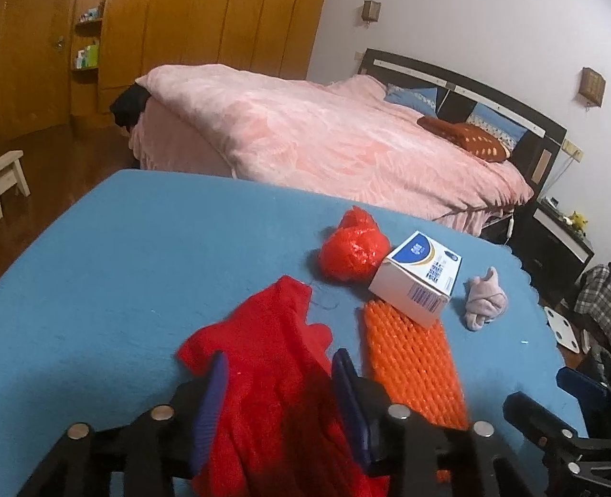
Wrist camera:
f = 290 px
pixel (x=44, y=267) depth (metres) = 0.167
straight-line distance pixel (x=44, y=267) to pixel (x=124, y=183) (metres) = 0.156
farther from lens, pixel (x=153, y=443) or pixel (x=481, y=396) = pixel (x=481, y=396)
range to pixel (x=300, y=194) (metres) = 0.353
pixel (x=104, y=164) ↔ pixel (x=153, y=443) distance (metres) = 1.930
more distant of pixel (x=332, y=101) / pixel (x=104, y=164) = pixel (x=104, y=164)
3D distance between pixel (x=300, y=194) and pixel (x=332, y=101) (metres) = 1.115
